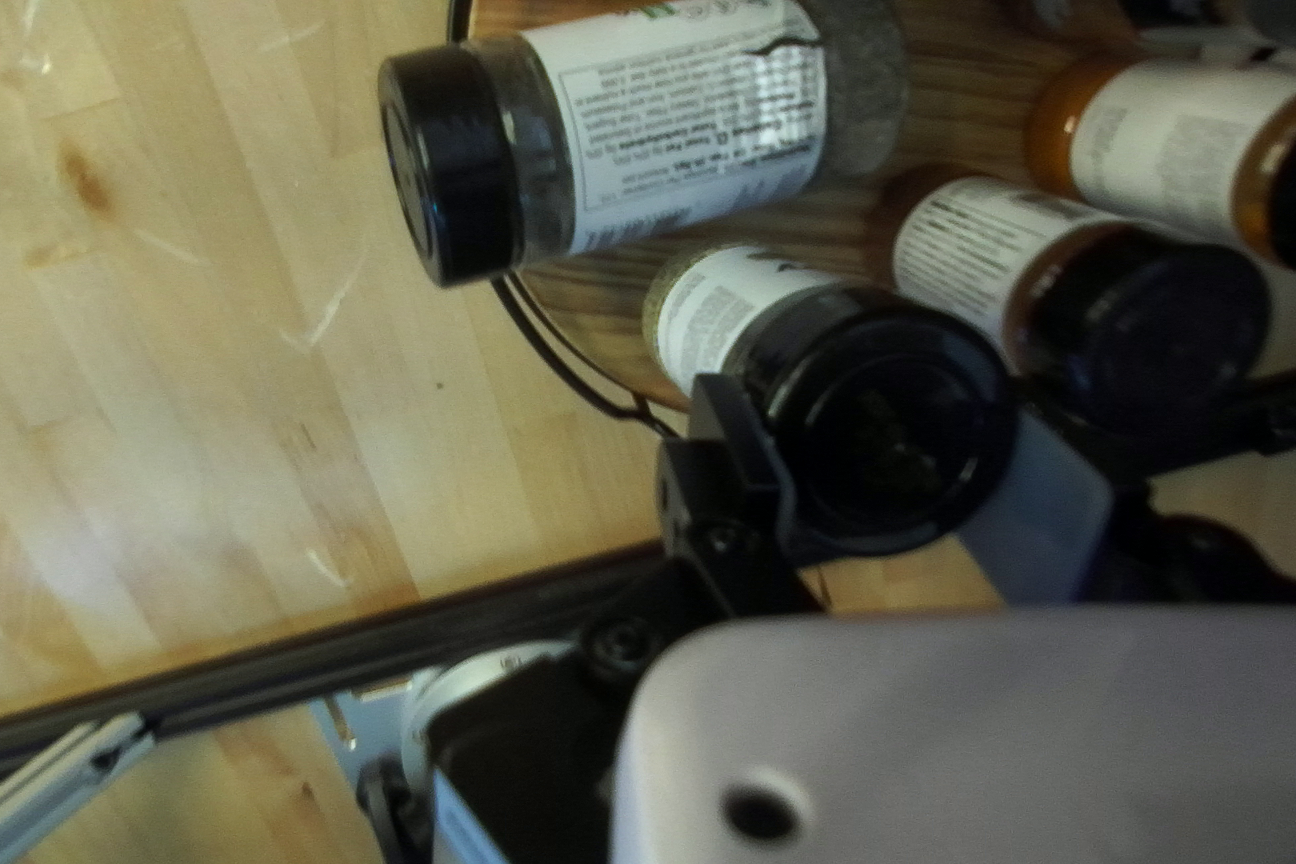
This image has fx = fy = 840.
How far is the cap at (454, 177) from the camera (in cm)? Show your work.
True size ≈ 5.2 cm
Edge pixels: (422, 50), (480, 277)
Size in pixels = √((480 - 422)² + (277 - 50)²) = 234 px
Depth = focal length × true size / size in pixels = 840 × 5.2 / 234 = 18.7 cm
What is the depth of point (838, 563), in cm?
37.2
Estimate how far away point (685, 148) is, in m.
0.194
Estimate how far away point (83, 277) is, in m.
0.292
